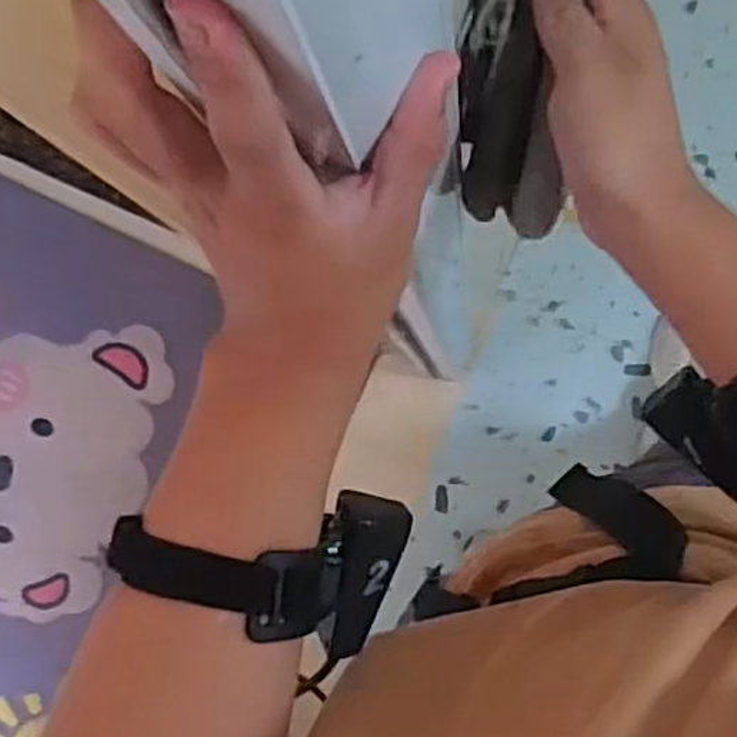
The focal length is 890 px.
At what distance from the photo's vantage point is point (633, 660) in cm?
32.2

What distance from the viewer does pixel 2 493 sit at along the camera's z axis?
139.4 centimetres

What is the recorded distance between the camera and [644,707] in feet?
0.92

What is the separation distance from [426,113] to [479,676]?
21.7 cm

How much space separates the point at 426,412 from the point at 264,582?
3.279 feet

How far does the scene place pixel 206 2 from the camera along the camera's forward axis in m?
0.22

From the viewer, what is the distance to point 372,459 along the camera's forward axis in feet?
4.26

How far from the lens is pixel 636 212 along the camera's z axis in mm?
344

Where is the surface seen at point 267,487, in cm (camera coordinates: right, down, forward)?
(-3.4, 4.6, 34.2)

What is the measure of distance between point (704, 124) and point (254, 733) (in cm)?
125.3

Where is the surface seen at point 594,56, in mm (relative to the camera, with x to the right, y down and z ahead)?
(89, -119, 344)

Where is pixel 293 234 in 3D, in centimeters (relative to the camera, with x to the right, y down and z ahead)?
(-2.0, -4.1, 29.8)

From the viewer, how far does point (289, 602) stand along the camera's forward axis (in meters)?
0.35

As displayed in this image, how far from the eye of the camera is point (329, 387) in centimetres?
34.2

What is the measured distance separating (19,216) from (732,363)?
1.29 metres

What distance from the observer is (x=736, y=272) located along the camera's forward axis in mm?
338
